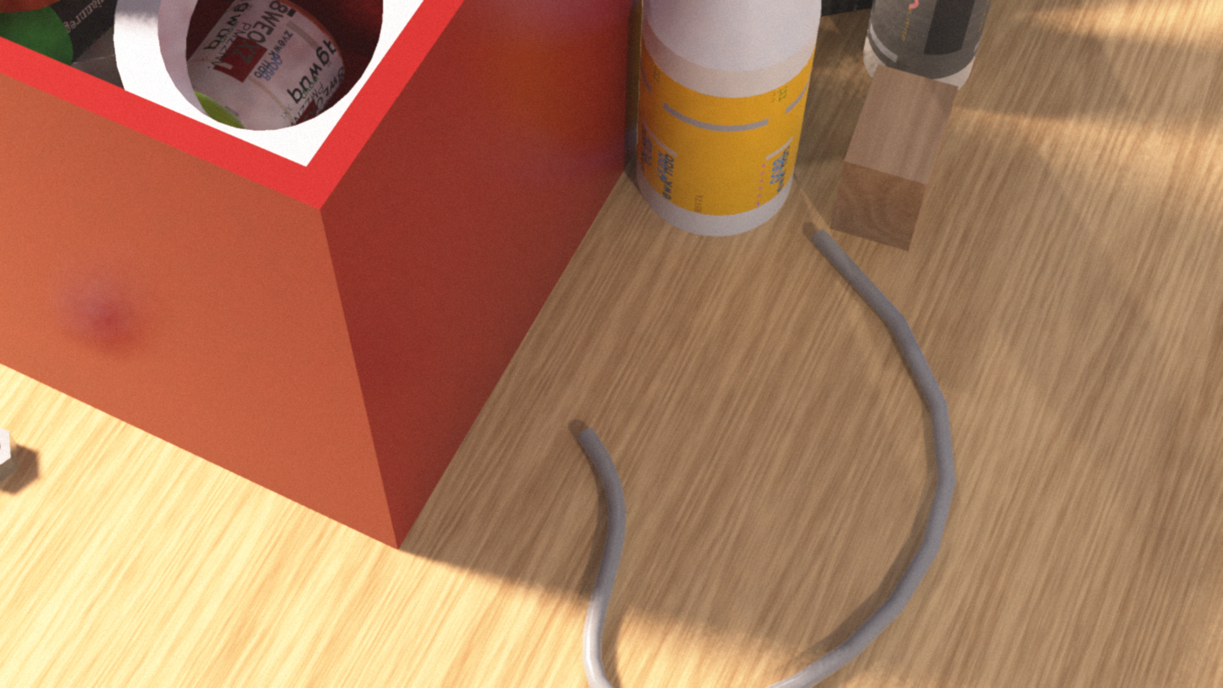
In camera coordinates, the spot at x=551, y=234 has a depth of 67.5cm.
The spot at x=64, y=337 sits 63.1cm from the camera.
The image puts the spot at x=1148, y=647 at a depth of 63.8cm.
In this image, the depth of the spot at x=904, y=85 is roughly 70.3cm.
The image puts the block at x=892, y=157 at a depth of 68.5cm.
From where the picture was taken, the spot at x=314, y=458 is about 61.5cm away.
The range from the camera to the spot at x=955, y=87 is 70.2cm.
